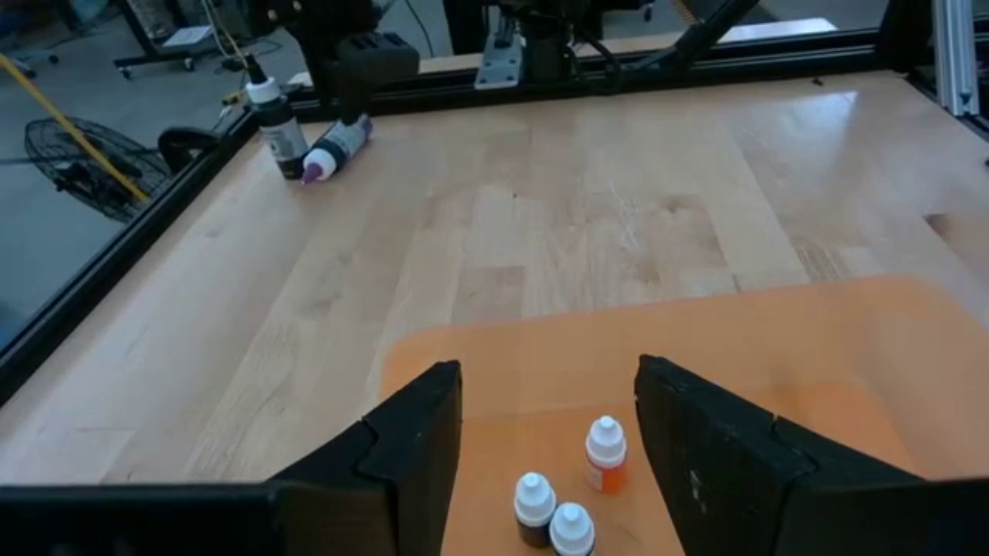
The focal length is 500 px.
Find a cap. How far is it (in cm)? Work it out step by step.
Location: (572, 525)
Endpoints: (550, 528), (594, 528)
Span in pixels = 594 - 550 = 44 px
Physical span ≈ 1.7 cm
Distance from the camera = focal length × physical span / span in pixels = 500 × 1.7 / 44 = 19.3 cm
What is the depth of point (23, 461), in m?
0.299
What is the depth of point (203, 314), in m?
0.377
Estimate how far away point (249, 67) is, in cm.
45.0
